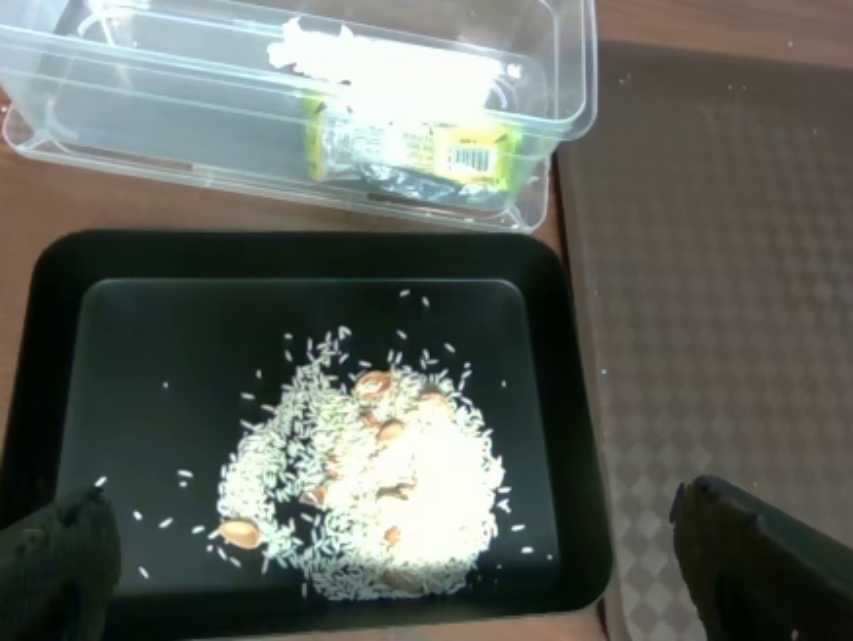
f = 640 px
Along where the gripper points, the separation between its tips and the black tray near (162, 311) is 9.2 inches.
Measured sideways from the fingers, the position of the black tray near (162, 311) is 4.9 inches left.
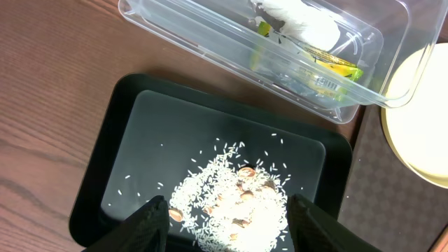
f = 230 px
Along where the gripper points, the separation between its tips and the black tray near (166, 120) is 7.2 inches.
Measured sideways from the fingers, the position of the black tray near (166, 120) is 2.8 inches left.
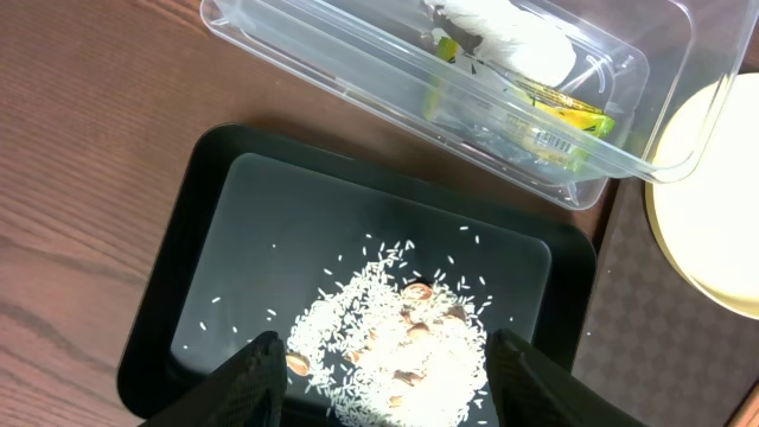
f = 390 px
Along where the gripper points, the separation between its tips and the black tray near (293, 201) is 7.3 inches.
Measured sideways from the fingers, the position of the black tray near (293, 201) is 2.5 inches left.
